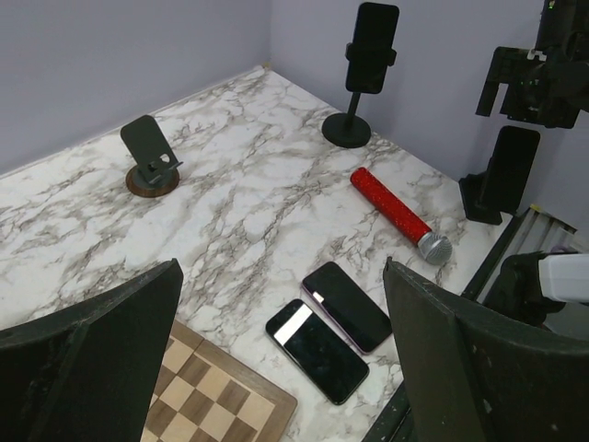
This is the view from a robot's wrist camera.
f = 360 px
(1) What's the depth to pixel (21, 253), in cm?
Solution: 54.0
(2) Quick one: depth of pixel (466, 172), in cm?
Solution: 79.1
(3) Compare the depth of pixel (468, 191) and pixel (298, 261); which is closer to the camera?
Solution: pixel (298, 261)
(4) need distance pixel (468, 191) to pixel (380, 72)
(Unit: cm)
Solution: 29.8
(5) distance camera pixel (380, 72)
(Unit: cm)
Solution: 65.1
